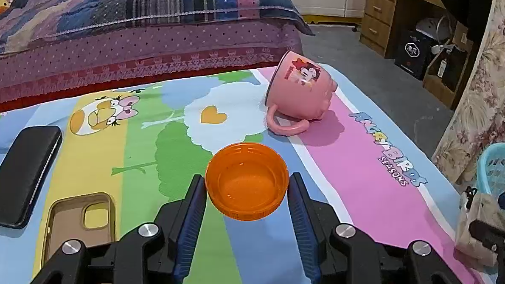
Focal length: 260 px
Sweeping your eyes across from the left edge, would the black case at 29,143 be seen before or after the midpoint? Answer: before
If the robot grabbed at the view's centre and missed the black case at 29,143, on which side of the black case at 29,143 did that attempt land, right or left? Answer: right
